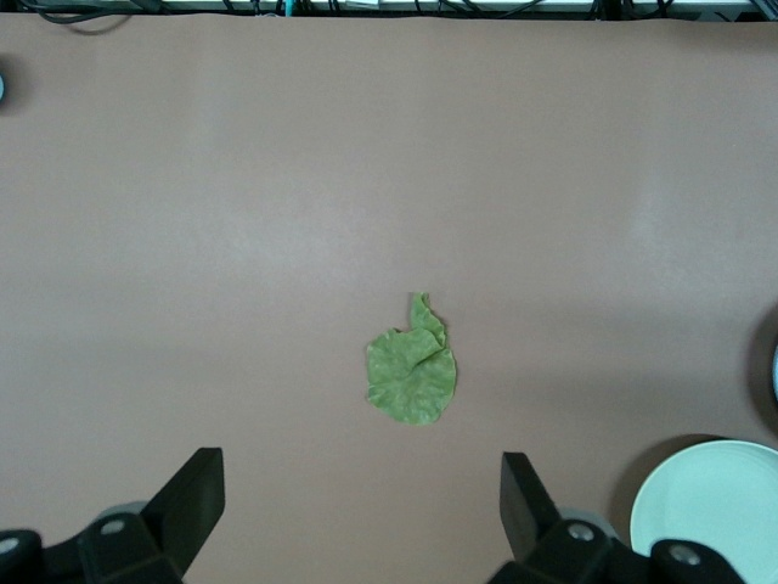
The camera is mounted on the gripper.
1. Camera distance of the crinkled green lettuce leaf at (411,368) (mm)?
535
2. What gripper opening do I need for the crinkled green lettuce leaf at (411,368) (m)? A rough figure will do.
0.10
